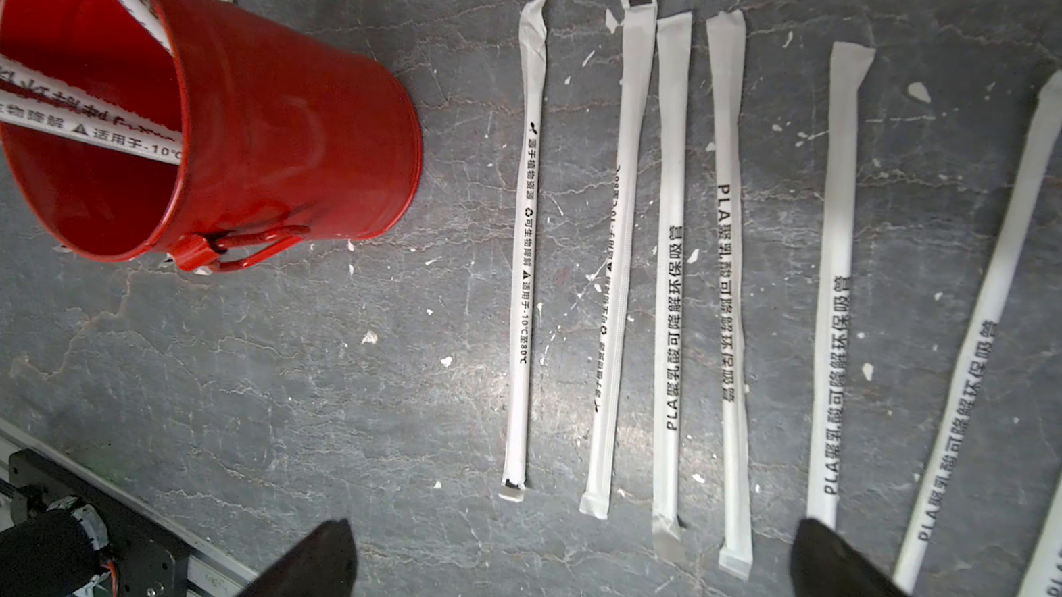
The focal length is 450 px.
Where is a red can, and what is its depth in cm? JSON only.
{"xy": [294, 117], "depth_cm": 16.9}
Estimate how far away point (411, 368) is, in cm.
26.0
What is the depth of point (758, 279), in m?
0.200
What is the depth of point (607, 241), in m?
0.217
